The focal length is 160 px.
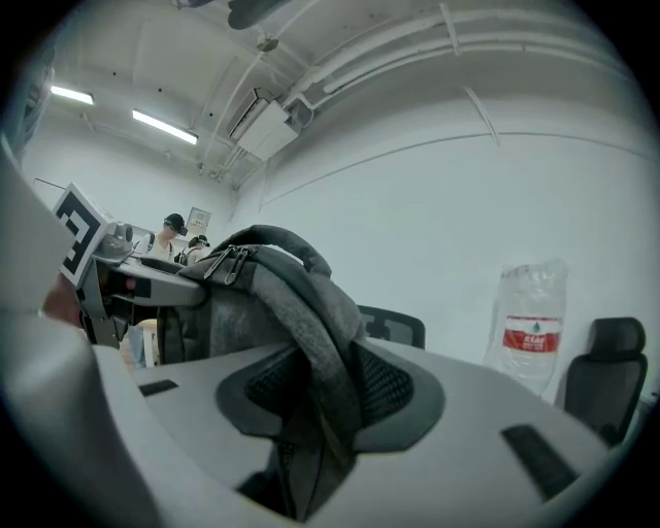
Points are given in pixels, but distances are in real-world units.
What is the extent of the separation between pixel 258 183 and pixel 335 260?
220.1 cm

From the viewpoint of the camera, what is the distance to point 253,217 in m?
2.03

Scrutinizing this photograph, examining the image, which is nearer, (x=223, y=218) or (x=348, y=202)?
(x=348, y=202)

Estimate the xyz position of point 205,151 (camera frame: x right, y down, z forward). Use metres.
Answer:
(-2.199, -1.945, 1.941)

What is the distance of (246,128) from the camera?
1380 millimetres

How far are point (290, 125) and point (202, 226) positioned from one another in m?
2.48

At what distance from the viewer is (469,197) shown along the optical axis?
22.51 inches

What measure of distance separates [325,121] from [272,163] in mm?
1052

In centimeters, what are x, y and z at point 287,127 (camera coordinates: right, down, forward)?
(-48.0, -146.5, 135.4)

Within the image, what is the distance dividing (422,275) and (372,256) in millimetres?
280

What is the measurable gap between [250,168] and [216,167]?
0.69m

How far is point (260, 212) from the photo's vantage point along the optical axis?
1922mm

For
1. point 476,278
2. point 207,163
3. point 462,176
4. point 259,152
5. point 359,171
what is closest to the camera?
point 476,278

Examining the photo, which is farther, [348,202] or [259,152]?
[259,152]

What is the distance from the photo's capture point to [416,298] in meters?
0.66

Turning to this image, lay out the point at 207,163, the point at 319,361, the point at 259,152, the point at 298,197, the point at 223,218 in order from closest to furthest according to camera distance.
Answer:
1. the point at 319,361
2. the point at 298,197
3. the point at 259,152
4. the point at 207,163
5. the point at 223,218

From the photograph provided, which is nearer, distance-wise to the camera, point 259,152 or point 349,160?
point 349,160

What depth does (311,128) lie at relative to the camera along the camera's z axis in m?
1.69

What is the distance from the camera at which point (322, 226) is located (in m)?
1.13

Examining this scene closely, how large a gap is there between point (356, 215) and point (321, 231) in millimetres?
294

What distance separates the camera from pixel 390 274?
2.487ft

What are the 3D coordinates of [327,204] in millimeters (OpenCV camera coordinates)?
(-30, -439, 1155)

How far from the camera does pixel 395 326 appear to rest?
0.38 meters
